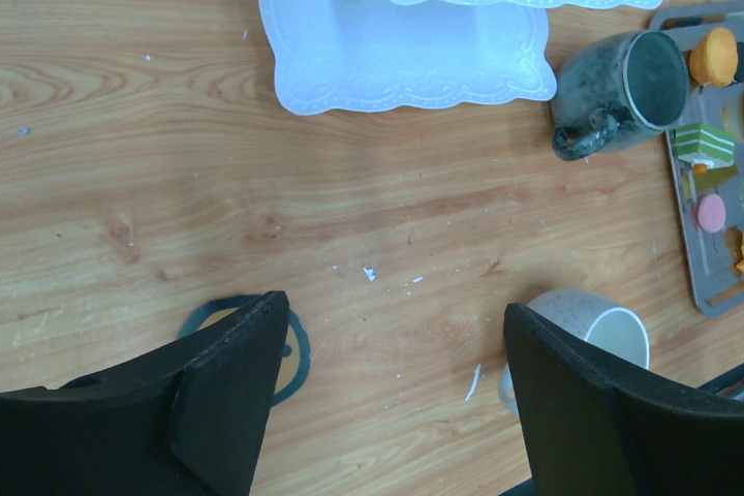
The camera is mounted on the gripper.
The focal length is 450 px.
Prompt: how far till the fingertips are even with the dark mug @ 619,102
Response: Around 23.3 cm forward.

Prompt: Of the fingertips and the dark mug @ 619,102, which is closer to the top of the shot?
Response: The dark mug @ 619,102 is nearer the top of the shot than the fingertips.

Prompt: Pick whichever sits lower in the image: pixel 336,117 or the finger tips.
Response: In the image, the finger tips appear lower than pixel 336,117.

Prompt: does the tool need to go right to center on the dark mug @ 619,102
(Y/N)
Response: Y

